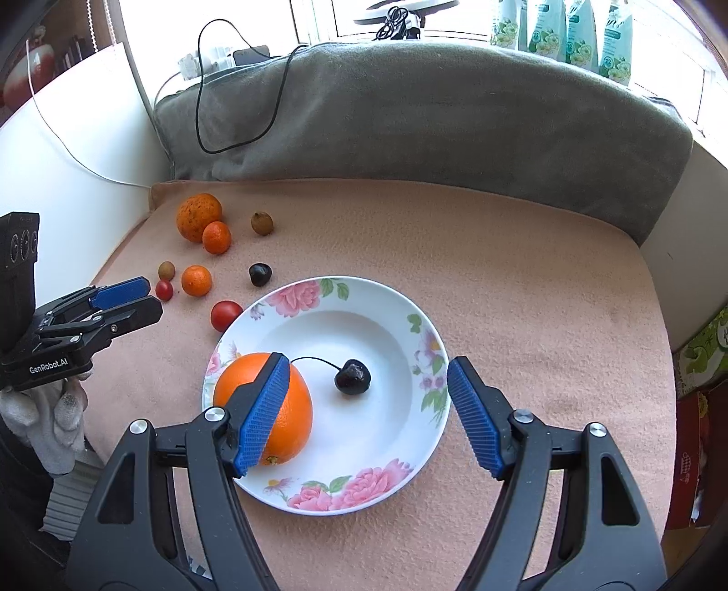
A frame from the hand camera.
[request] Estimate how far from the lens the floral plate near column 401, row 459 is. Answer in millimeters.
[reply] 140 mm
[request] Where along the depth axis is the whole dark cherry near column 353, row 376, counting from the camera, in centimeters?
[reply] 18.2 cm
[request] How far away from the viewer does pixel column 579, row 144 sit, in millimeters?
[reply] 203 mm
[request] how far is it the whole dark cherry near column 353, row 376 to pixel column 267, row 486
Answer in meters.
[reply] 0.095 m
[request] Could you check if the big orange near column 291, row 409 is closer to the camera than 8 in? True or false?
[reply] true
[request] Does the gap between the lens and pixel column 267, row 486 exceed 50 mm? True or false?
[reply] true
